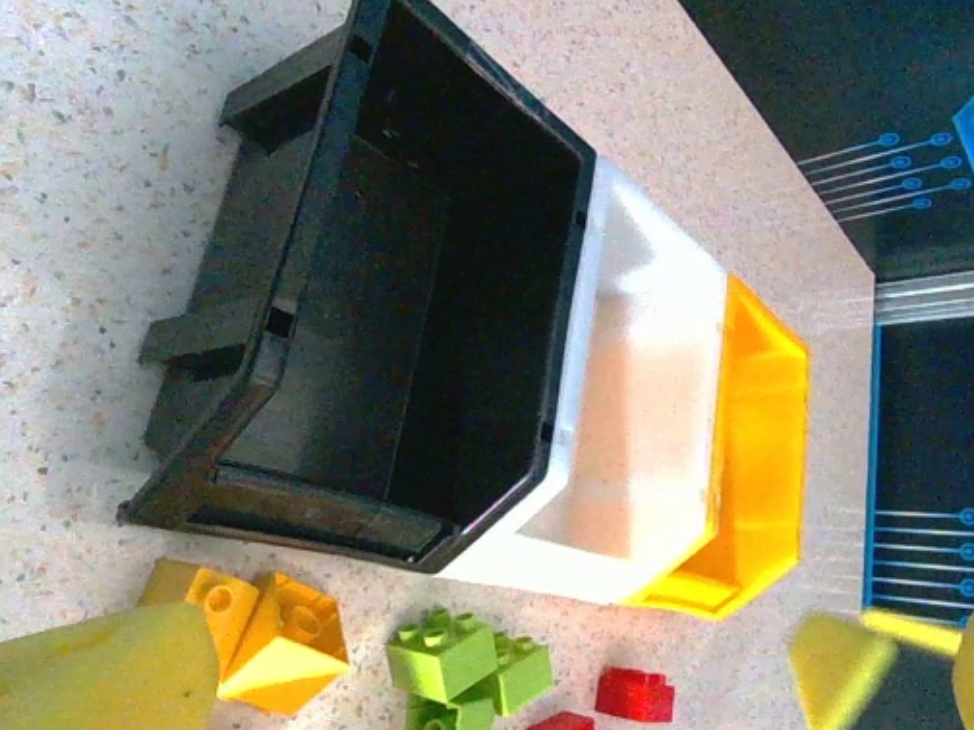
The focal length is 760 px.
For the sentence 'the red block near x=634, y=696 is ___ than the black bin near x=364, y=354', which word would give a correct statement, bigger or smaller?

Smaller.

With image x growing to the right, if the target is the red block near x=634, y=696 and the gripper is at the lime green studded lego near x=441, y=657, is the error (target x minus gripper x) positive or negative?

Positive.

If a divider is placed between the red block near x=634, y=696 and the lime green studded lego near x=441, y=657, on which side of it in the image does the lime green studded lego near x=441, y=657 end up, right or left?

Left.

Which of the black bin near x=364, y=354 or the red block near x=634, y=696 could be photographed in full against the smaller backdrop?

The red block.

